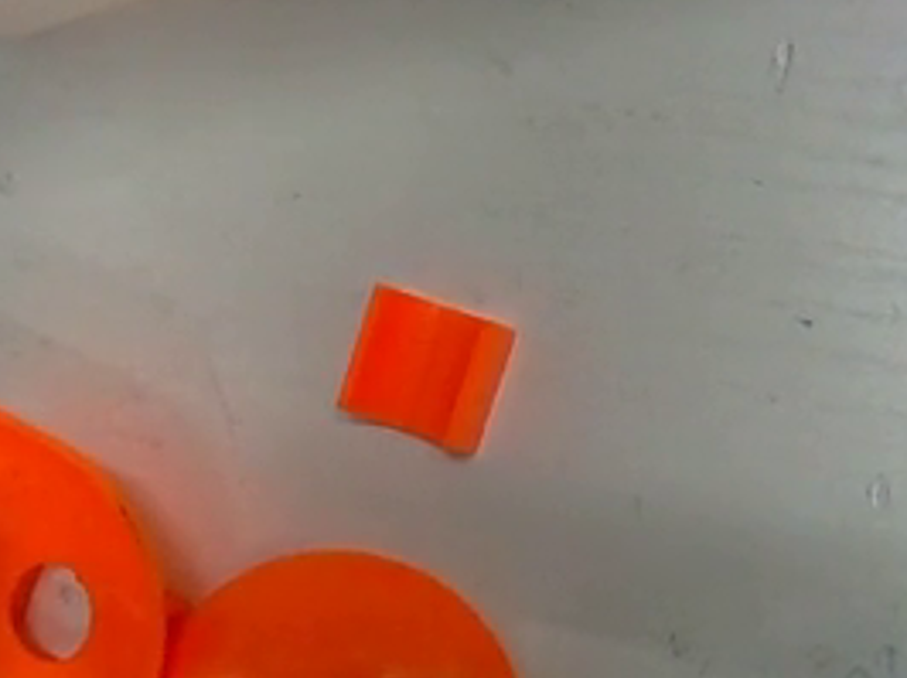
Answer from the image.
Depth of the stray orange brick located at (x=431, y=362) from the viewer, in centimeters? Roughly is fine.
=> about 16cm
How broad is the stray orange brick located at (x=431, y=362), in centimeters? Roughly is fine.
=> about 2cm
